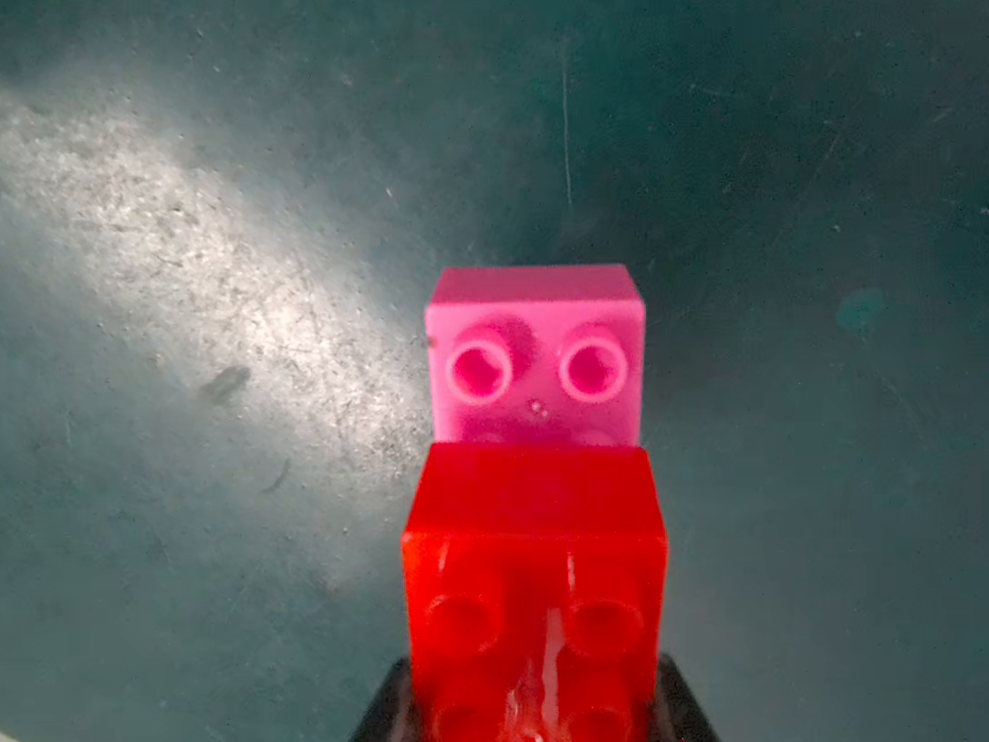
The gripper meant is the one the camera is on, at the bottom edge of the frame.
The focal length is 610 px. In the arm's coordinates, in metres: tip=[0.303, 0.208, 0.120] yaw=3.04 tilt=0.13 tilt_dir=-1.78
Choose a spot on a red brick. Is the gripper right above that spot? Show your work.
Red brick: at (531, 642)
Where the gripper would land: (511, 699)
Gap right in the picture ≈ 0.002 m
Gap up in the picture ≈ 0.020 m
Picture right, in the arm's axes = (cos(yaw), sin(yaw)) = (cos(3.04), sin(3.04)) = (-0.995, 0.101)
Picture up, in the arm's axes = (-sin(yaw), cos(yaw)) = (-0.101, -0.995)
Move = gap right × picture right + gap up × picture up = 0.002 × (-0.995, 0.101) + 0.020 × (-0.101, -0.995) = (-0.004, -0.020) m
Goal = tip + move = (0.303, 0.208) + (-0.004, -0.020) = (0.299, 0.188) m
Length of the move = √((-0.004)² + (-0.020)²) = 0.02040 m
Lined up (within 0.02 m)? 0.02040 ≥ 0.02, so no
